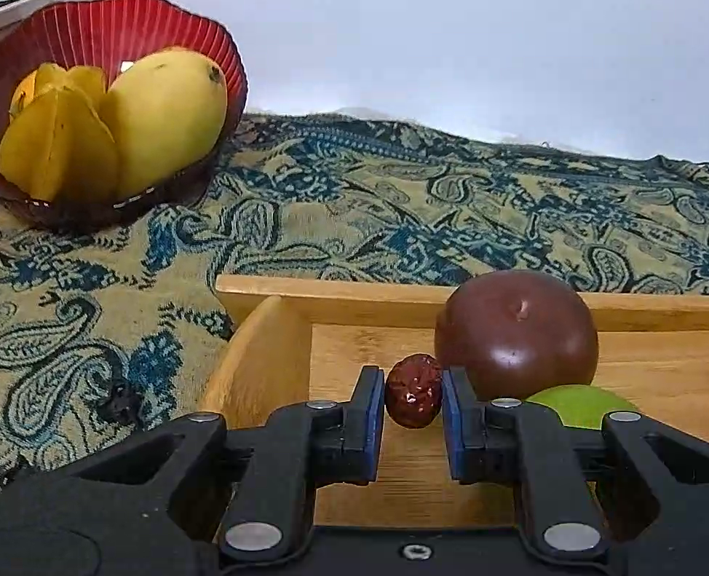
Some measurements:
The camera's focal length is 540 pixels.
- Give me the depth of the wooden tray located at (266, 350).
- about 20cm
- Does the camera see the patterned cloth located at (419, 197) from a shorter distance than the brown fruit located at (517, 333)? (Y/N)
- N
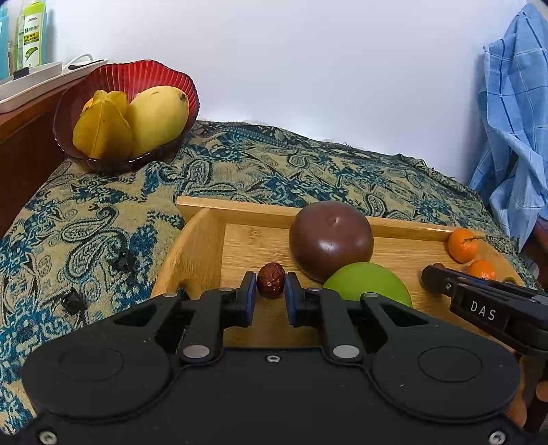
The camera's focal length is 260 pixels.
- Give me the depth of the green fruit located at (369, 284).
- about 12cm
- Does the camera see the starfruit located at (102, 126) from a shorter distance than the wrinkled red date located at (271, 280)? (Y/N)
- N
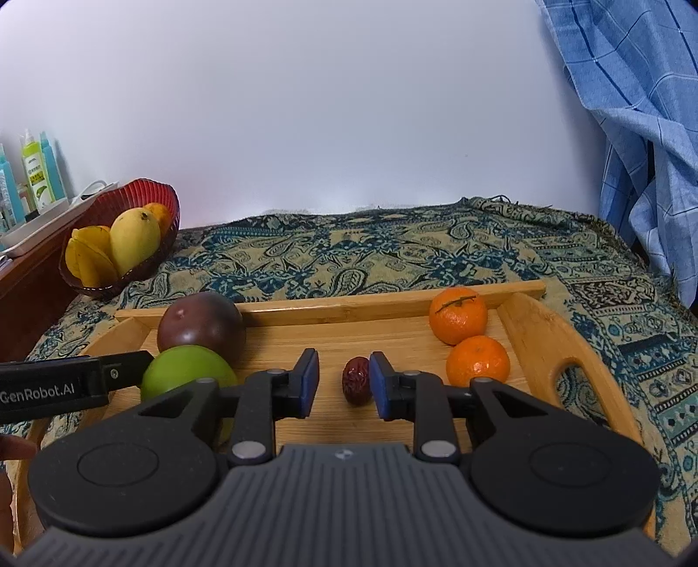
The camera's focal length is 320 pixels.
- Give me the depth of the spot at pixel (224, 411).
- about 8cm
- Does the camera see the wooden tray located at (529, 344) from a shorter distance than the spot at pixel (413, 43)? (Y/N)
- Y
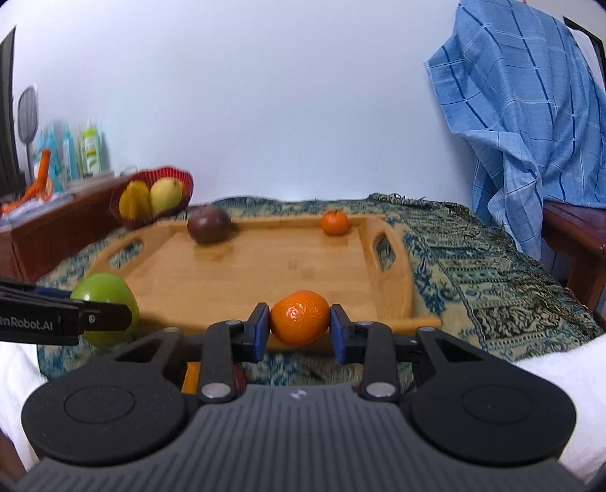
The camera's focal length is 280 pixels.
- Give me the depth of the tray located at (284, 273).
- about 30cm
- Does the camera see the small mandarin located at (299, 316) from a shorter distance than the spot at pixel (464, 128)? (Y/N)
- Y
